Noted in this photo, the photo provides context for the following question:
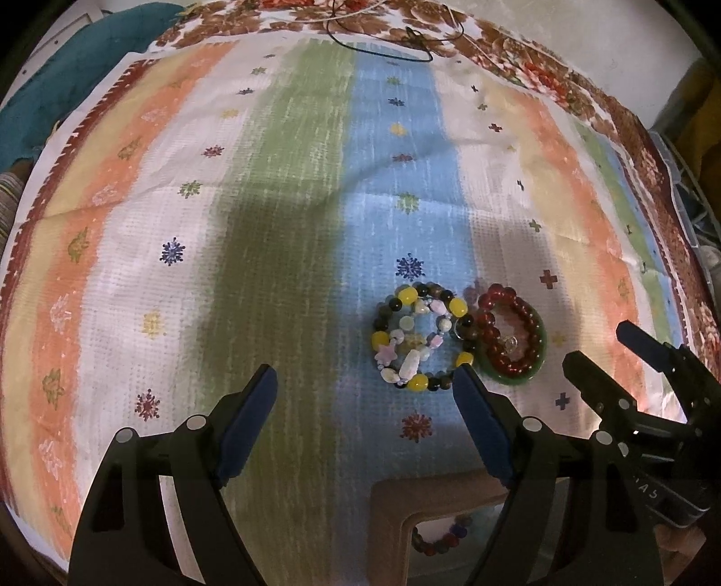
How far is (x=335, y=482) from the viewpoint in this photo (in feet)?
0.48

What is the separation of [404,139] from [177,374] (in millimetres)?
294

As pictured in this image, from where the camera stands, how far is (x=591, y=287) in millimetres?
241

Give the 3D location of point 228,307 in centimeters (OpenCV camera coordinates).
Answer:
(-9.3, 0.7, 17.1)

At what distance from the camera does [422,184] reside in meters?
0.23

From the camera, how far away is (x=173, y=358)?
5.94 inches

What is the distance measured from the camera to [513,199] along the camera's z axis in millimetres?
253

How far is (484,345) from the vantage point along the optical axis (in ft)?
0.62

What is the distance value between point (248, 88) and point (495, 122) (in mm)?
336

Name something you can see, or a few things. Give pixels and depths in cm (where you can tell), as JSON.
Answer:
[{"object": "red bead bracelet", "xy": [513, 324]}, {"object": "striped cloth", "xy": [316, 180], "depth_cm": 22.0}, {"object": "yellow-and-dark beaded bracelet", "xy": [408, 295]}, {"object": "black cord", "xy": [385, 55]}, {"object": "tan jewelry box", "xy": [432, 491], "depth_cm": 12.6}, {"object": "green bangle", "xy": [539, 356]}]

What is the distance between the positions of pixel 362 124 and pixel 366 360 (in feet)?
0.78

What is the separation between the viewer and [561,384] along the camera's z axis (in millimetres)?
194

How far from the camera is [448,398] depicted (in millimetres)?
180

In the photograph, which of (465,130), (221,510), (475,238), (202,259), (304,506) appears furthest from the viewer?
(465,130)

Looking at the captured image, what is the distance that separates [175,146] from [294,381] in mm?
265

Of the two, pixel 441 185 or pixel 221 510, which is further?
pixel 441 185

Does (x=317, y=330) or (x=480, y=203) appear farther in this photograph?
(x=480, y=203)

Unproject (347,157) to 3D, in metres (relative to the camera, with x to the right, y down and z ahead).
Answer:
(-0.016, -0.131, 0.235)
